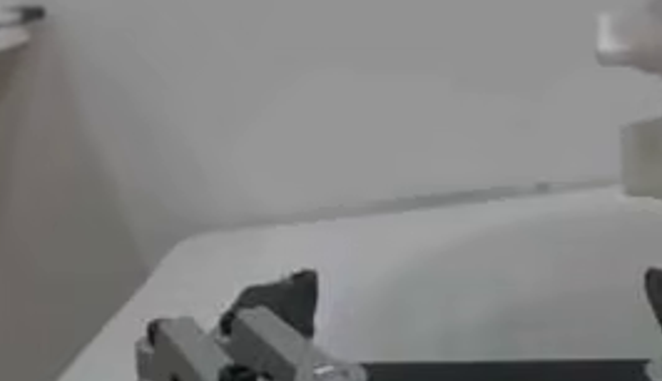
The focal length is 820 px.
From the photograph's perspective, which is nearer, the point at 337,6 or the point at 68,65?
the point at 337,6

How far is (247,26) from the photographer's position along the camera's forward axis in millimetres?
703

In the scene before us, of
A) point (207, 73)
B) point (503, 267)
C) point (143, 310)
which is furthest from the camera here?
point (207, 73)

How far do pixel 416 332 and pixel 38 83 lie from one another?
1.430 feet

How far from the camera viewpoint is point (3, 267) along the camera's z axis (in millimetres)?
843

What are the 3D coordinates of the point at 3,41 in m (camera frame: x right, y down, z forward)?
(-0.267, -0.125, 0.702)

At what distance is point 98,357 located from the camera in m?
0.592

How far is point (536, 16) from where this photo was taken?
0.642 meters

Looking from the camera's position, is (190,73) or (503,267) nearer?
(503,267)

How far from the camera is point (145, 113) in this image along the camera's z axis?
75.3 centimetres

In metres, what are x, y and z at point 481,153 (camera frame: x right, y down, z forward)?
(0.130, -0.032, 0.694)

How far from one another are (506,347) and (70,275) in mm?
485

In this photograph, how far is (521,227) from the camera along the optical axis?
63.7 cm

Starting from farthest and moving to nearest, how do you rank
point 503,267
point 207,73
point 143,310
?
1. point 207,73
2. point 143,310
3. point 503,267

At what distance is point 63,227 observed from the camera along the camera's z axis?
0.813 meters

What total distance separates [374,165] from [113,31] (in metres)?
0.256

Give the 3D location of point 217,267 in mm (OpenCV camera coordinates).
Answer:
(-88, 60, 688)

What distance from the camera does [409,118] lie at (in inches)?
27.48

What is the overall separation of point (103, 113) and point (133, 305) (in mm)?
196

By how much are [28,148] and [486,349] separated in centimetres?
49.2

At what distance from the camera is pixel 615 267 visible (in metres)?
0.547

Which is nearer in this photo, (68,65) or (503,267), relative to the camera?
(503,267)

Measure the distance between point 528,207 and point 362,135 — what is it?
156 millimetres
